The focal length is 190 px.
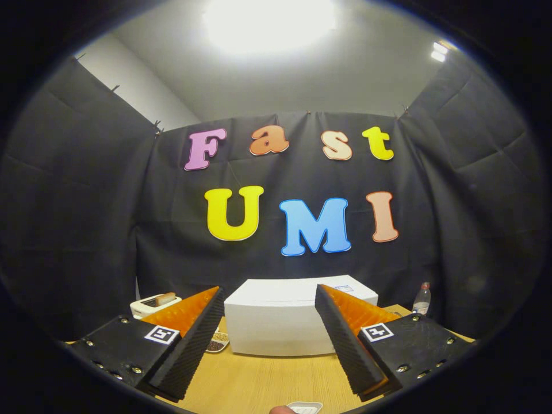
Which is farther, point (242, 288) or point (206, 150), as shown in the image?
point (206, 150)

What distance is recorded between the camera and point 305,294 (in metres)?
0.46

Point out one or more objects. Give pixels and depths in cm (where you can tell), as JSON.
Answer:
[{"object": "wooden table", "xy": [265, 382]}, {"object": "clear water bottle", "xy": [421, 299]}, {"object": "white box-shaped microwave", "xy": [279, 322], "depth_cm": 38.0}]

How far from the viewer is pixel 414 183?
871 mm

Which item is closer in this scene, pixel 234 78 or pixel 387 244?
pixel 387 244

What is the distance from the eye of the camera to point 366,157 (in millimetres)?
1004

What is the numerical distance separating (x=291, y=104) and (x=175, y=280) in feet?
7.72

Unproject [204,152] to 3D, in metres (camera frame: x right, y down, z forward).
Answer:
(-0.430, -0.390, 1.051)

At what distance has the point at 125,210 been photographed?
785mm

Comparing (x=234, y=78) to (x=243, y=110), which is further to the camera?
(x=243, y=110)

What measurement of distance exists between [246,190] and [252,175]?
10.1cm

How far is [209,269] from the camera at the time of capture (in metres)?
0.83

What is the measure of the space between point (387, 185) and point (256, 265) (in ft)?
2.84

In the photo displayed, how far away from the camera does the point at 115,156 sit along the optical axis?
0.71m

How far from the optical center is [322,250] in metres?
0.85

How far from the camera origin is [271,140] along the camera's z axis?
106.3cm

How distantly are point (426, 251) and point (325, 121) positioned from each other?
1087mm

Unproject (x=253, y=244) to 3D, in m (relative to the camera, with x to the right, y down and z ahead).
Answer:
(-0.105, 0.202, 0.874)
